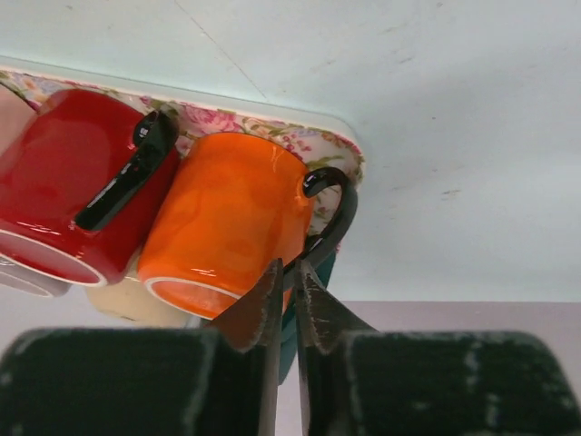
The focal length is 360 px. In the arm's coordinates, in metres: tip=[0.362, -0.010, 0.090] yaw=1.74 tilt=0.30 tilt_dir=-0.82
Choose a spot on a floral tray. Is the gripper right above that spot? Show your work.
Floral tray: pixel (313, 143)
Spot straight below the gripper: (315, 166)
Gap right in the image ≈ -0.006 m
Gap up in the image ≈ -0.006 m, after correcting for the viewing angle (in raw pixels, the point is above the landing spot)
Image right, in the arm's axes = (cos(yaw), sin(yaw)) = (cos(1.74), sin(1.74)) = (-0.168, 0.986)
Image up, in the arm's axes = (-sin(yaw), cos(yaw)) = (-0.986, -0.168)
Move = gap right · image right + gap up · image up = -0.006 · (-0.168, 0.986) + (-0.006) · (-0.986, -0.168) = (0.007, -0.005) m
Target = tip + move = (0.362, -0.010) + (0.007, -0.005) = (0.369, -0.015) m
Length of the move = √(0.007² + (-0.005)²) = 0.009 m
Lined up (within 0.02 m)? 0.009 < 0.02, so yes
